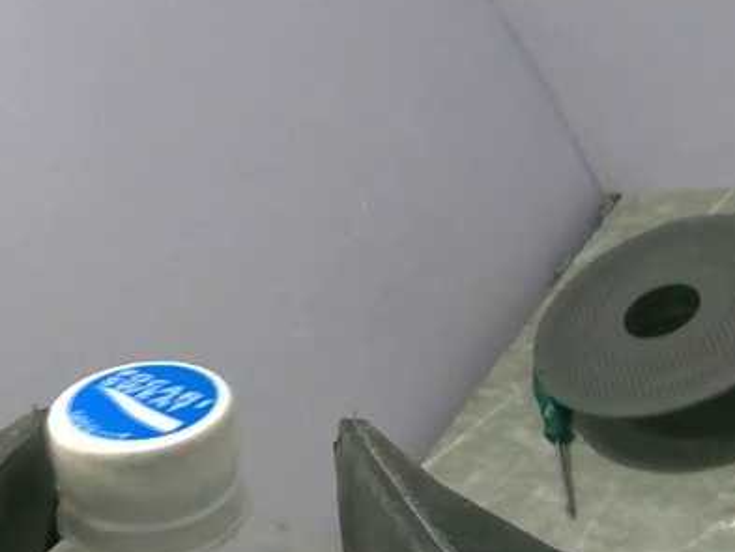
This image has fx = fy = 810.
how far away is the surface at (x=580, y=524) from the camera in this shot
61.7 centimeters
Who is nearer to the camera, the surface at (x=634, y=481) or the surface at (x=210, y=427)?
the surface at (x=210, y=427)
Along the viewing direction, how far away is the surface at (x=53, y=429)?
11.7 centimeters
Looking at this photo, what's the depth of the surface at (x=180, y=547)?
11.7 centimeters
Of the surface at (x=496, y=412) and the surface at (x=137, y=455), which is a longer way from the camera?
the surface at (x=496, y=412)
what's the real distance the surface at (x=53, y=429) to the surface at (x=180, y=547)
2.6 centimeters
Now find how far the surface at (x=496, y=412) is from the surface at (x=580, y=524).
15.9 centimeters
